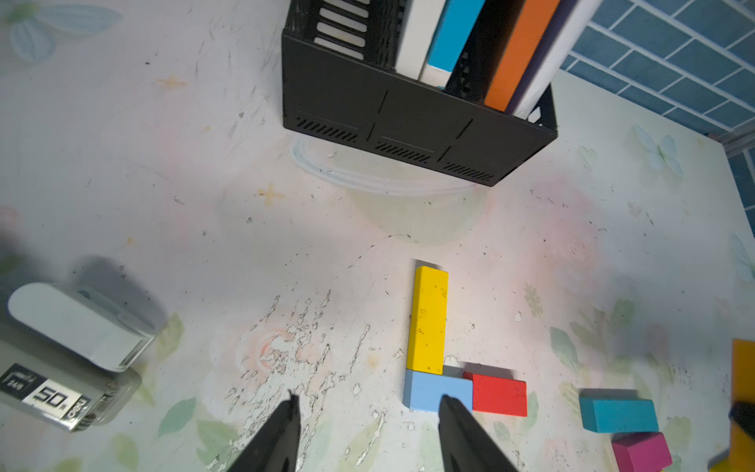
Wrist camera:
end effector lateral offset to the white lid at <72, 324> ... 0.180 m to the left
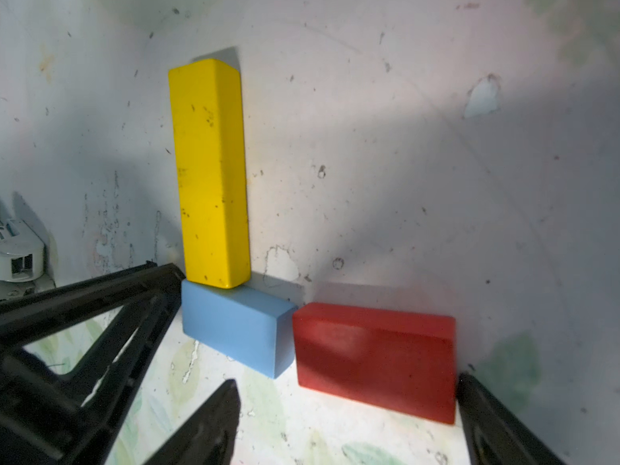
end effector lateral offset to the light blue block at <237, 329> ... 0.046 m to the left
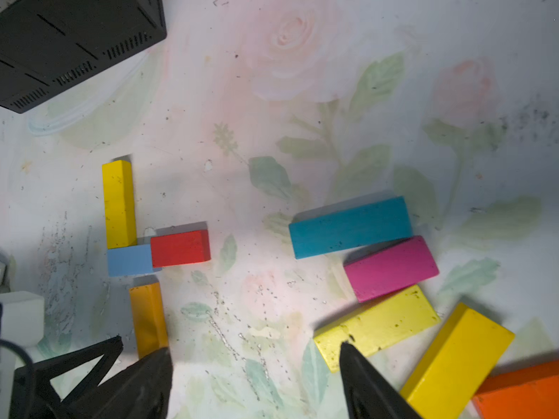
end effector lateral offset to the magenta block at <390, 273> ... 0.107 m to the right
